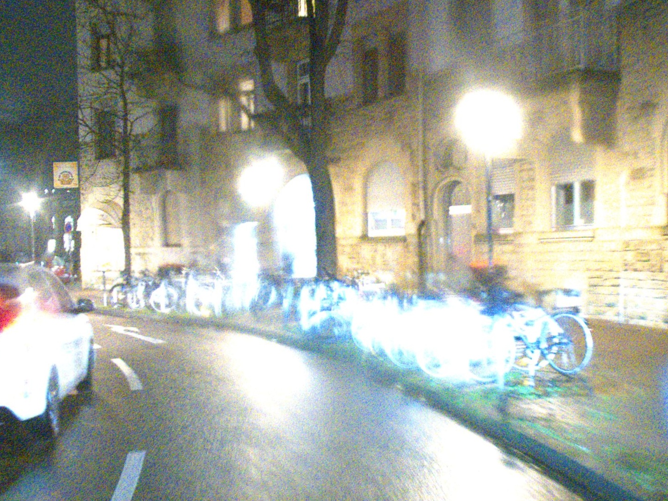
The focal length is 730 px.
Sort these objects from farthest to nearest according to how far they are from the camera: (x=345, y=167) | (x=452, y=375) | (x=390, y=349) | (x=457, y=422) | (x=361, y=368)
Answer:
(x=345, y=167) > (x=361, y=368) > (x=390, y=349) > (x=452, y=375) > (x=457, y=422)

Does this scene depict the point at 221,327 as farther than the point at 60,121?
No

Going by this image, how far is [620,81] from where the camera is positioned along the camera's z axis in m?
13.2

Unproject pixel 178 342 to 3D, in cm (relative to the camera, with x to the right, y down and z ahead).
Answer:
(-284, 161, 1363)

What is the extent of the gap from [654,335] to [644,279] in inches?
50.3

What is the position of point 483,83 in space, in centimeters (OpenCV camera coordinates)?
(347, -369, 1688)

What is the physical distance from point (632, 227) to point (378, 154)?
890 centimetres

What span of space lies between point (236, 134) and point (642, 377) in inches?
779

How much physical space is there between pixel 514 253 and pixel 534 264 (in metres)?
0.67

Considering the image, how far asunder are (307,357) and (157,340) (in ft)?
12.6

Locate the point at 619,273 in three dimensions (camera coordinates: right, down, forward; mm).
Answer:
(5289, 414, 13381)

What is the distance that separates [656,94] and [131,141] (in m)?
17.3

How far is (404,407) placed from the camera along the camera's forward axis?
24.9 ft

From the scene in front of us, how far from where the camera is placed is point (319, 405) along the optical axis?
777cm

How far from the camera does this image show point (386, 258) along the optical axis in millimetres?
20073

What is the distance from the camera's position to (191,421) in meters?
7.13

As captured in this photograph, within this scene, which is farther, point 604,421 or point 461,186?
point 461,186

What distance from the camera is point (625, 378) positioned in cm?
808

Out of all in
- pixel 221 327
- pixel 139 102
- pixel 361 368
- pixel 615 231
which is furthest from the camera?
pixel 139 102

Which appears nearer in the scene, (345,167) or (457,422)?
(457,422)

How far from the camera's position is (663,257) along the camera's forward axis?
39.3 ft

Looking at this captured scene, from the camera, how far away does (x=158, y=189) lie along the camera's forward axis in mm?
28805

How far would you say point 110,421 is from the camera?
23.3 feet
